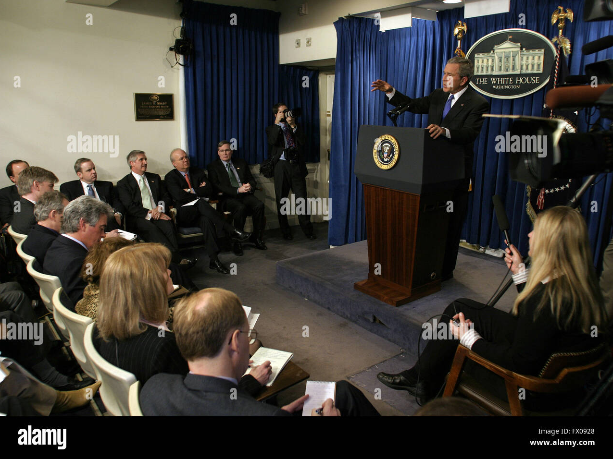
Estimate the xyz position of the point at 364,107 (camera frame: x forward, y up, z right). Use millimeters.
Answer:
(4914, 1295, 616)

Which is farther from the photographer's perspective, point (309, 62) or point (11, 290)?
point (309, 62)

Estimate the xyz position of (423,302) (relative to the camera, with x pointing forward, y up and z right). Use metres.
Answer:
(3.07, -0.48, 0.78)

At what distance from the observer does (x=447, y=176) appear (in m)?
2.81

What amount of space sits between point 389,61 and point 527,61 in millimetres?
1412

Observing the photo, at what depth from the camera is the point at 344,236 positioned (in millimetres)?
5250

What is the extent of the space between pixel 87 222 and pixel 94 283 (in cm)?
60

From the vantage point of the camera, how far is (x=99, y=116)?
479 centimetres

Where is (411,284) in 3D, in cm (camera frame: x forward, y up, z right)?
(301, -36, 68)

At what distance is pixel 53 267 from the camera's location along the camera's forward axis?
2.51 meters

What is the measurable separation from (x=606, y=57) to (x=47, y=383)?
13.6 feet

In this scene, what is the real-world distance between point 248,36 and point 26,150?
9.18 feet

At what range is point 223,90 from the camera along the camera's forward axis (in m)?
5.53

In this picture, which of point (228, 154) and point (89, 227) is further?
point (228, 154)

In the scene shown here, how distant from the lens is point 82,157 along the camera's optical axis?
4.73 m

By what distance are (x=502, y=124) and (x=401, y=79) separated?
113 centimetres

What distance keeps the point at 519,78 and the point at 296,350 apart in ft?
9.22

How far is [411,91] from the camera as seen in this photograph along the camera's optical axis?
14.9 feet

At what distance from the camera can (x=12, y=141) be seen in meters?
4.33

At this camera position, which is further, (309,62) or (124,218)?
(309,62)

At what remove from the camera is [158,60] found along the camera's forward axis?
5081 millimetres
